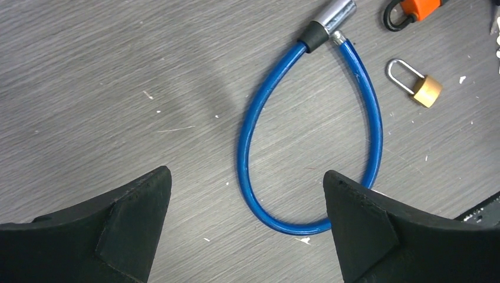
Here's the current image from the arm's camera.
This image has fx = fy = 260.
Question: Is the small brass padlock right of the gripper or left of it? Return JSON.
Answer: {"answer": "right"}

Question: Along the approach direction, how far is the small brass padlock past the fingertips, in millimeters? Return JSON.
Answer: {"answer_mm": 153}

